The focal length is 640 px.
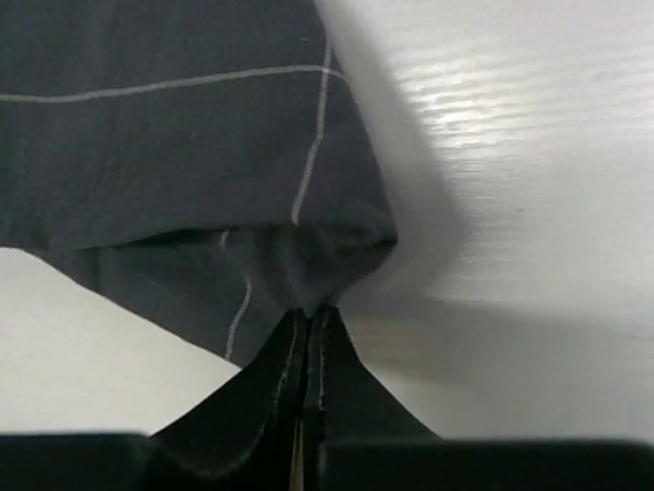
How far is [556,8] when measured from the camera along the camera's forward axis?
0.143 meters

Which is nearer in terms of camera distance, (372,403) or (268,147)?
(372,403)

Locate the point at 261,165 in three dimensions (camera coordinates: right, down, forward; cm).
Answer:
(-1.7, -2.1, 16.8)

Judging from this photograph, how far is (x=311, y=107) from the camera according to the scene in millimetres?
164

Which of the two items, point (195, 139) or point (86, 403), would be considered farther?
point (86, 403)

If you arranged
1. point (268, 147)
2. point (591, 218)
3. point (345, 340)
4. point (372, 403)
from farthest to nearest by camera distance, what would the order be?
point (268, 147)
point (591, 218)
point (345, 340)
point (372, 403)

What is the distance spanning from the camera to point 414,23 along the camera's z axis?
15.6cm

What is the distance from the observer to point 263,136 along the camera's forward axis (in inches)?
6.65

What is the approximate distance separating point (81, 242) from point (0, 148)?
0.050m

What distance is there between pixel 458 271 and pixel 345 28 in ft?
0.225

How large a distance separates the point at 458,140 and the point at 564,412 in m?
0.072

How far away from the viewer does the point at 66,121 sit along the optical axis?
20.2 cm

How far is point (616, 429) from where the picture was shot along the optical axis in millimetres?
150

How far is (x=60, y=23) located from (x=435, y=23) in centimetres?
12.2

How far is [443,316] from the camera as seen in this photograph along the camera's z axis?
164mm

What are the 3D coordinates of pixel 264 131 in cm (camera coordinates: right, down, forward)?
(-1.6, -3.0, 16.9)

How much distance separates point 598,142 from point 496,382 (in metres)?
0.064

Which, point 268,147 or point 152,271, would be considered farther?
point 152,271

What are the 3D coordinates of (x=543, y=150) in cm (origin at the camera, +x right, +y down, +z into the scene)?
(5.1, -2.2, 14.9)

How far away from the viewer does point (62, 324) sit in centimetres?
22.2

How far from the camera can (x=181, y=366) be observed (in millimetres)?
203

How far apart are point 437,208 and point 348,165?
25 millimetres

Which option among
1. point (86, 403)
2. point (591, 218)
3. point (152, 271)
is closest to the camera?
point (591, 218)
